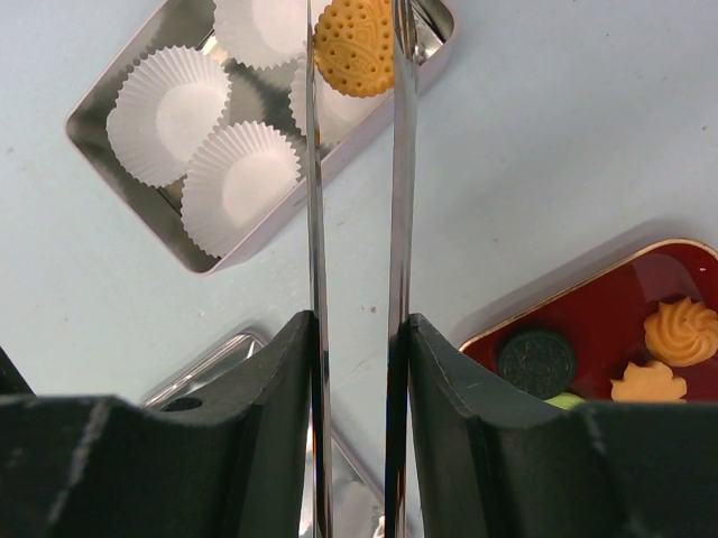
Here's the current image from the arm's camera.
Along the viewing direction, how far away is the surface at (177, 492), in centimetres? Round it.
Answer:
Estimated at 5 centimetres.
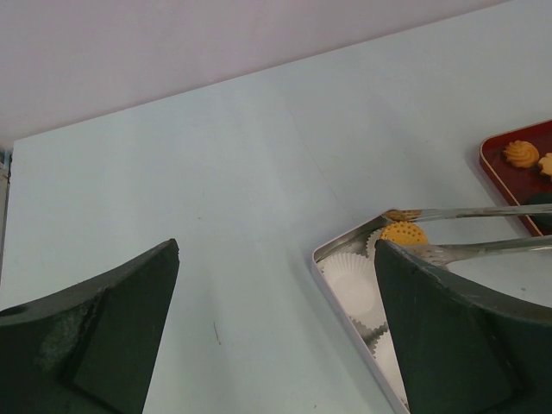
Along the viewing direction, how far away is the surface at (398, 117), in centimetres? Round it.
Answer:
Estimated at 49 centimetres.
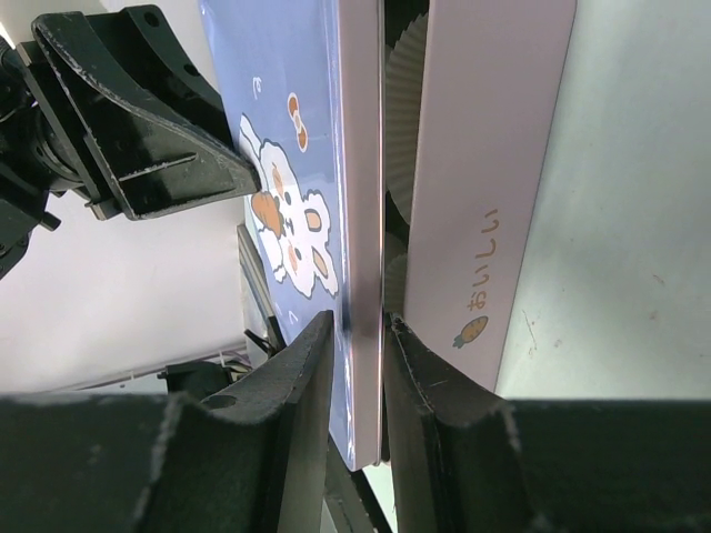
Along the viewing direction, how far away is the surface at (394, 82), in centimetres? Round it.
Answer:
Estimated at 11 centimetres.
